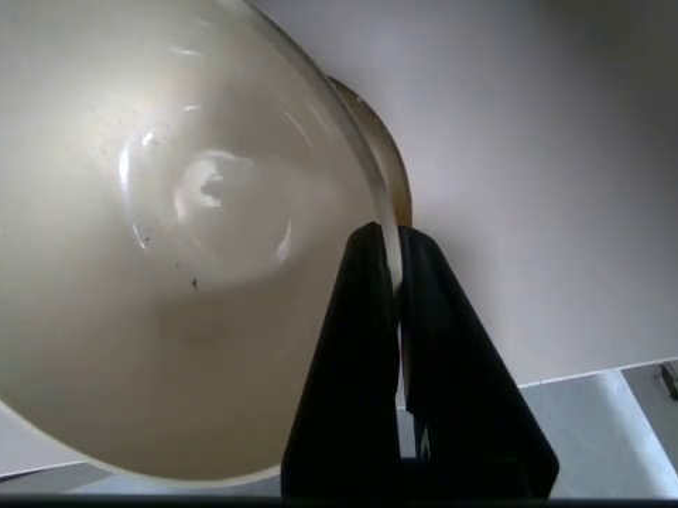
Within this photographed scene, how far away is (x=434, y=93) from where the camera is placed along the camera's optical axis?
20.0cm

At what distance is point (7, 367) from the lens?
0.517ft

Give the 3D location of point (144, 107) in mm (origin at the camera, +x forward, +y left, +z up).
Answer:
(163, 67, 51)

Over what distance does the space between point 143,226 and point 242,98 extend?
0.065m

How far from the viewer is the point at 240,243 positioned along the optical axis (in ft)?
0.568

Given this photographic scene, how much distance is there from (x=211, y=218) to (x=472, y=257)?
10.1cm

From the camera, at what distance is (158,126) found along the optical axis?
16.7 centimetres

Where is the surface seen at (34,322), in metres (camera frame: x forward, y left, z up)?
(0.166, 0.107, -0.024)

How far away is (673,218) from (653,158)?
0.023 m

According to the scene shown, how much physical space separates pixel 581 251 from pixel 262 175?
120mm

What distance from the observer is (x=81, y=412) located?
0.525 ft

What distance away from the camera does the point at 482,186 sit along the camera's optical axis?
0.184 m

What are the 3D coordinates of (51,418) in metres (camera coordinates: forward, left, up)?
(0.157, 0.096, -0.055)

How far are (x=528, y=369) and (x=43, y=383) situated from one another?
170 mm

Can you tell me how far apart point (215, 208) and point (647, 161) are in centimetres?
16.1

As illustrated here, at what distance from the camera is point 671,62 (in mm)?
171

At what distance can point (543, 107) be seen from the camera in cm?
18.3

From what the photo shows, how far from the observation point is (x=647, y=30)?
17.7 cm
